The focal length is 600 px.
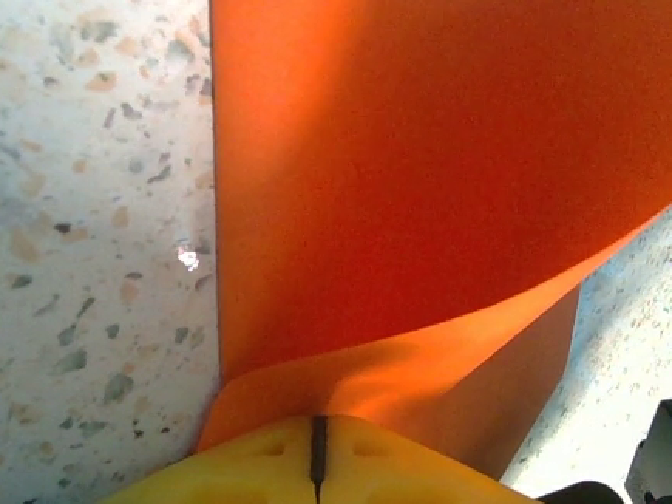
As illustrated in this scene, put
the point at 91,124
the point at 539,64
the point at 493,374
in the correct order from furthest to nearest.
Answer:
the point at 493,374
the point at 539,64
the point at 91,124

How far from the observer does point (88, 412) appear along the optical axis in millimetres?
67

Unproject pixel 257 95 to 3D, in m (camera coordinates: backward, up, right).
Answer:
(-0.066, 0.017, -0.009)

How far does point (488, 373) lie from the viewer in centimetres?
12.9

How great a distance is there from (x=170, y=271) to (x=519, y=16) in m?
0.05

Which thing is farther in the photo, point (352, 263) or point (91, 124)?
point (352, 263)

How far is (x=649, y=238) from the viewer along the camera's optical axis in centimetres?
18.2

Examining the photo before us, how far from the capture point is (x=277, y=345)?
3.15 inches

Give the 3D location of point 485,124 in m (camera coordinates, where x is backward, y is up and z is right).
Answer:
(-0.079, 0.017, 0.020)

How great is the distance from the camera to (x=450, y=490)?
7.0cm

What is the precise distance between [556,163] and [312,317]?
1.49 inches

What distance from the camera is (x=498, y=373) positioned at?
0.434 feet

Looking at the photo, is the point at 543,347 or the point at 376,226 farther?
the point at 543,347

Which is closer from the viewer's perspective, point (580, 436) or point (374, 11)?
point (374, 11)

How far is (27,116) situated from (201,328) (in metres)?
0.03

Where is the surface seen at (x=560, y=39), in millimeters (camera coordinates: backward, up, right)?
(-76, 27, 28)

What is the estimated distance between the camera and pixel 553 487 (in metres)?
0.19

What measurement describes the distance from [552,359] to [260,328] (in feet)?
0.33

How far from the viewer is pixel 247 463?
0.07 m

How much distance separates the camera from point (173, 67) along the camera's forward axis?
0.197 ft

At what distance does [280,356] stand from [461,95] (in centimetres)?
4.2

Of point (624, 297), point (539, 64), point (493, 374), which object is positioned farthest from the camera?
point (624, 297)
